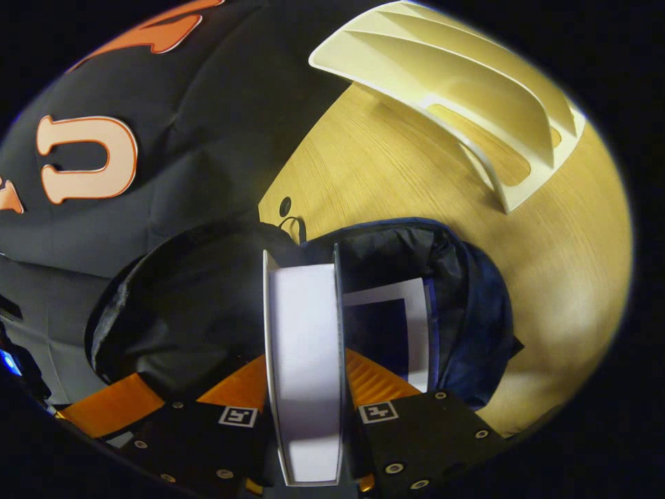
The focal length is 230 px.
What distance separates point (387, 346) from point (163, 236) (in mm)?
643

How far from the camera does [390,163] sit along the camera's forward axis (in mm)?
307

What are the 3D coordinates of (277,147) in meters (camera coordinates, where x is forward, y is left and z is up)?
(0.489, 0.128, 0.290)

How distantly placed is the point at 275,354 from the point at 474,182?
0.267 meters

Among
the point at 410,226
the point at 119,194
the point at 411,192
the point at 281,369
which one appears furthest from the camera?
the point at 119,194

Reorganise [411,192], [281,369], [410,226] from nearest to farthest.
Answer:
[281,369] → [410,226] → [411,192]

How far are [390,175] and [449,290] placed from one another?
0.663 feet

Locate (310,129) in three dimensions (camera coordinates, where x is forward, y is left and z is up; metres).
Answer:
(0.479, 0.042, 0.342)

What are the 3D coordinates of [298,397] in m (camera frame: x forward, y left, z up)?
(0.091, 0.014, -0.088)

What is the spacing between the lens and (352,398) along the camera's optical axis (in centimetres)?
8.0

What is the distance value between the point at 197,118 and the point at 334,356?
1.570 feet

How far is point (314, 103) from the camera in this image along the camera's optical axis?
0.407 metres

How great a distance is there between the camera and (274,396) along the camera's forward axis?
8.8cm

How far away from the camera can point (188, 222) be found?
54.0 cm

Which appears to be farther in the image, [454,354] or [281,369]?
[454,354]

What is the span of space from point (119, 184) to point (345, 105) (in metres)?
0.565

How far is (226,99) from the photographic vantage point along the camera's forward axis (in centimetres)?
29.1

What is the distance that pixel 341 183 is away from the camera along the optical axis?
0.388 metres

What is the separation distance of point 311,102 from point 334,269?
0.480m

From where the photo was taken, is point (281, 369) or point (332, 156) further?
point (332, 156)

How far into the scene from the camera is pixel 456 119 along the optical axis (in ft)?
0.682

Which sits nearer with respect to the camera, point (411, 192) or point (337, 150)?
point (411, 192)

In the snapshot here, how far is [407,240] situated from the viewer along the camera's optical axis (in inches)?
8.86
